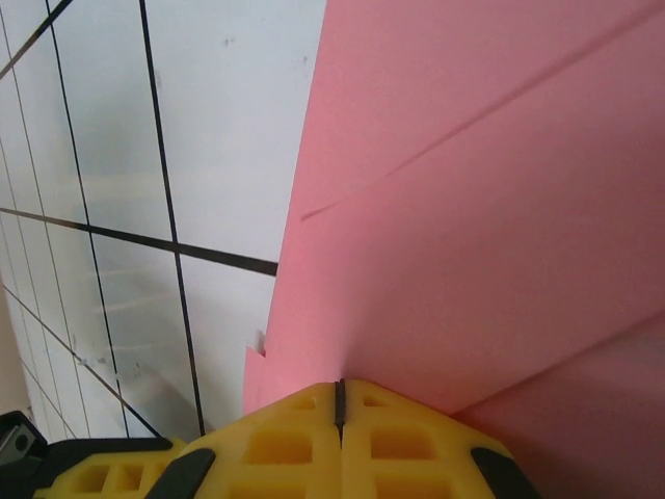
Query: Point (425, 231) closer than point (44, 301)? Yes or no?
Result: yes
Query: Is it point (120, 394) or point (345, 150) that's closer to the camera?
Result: point (345, 150)
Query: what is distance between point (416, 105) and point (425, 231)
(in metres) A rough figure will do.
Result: 0.02 metres
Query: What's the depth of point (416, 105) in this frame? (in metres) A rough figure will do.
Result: 0.07 metres
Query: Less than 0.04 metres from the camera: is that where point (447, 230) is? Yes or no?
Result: no
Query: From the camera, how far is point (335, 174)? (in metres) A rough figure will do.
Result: 0.09 metres
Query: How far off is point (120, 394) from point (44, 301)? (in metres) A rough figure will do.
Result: 0.17 metres
